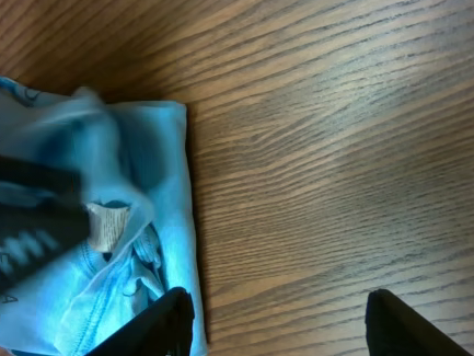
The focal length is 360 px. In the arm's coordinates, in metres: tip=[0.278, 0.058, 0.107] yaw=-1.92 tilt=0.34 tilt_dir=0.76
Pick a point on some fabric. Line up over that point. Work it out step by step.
Fabric: pixel (117, 141)
Where the gripper would land: (341, 184)
Gap right in the image ≈ -0.116 m
Gap up in the image ≈ 0.025 m
Image right, in the arm's axes = (cos(yaw), sin(yaw)) = (cos(-1.92), sin(-1.92)) = (-0.342, -0.940)
Image up, in the arm's axes = (-sin(yaw), cos(yaw)) = (0.940, -0.342)
Move = gap right × image right + gap up × image up = -0.116 × (-0.342, -0.940) + 0.025 × (0.940, -0.342) = (0.063, 0.100) m
Target = tip + move = (0.278, 0.058) + (0.063, 0.100) = (0.341, 0.158) m
Distance to move = √(0.063² + 0.100²) = 0.118 m
Lined up already (within 0.02 m)? 0.118 ≥ 0.02, so no
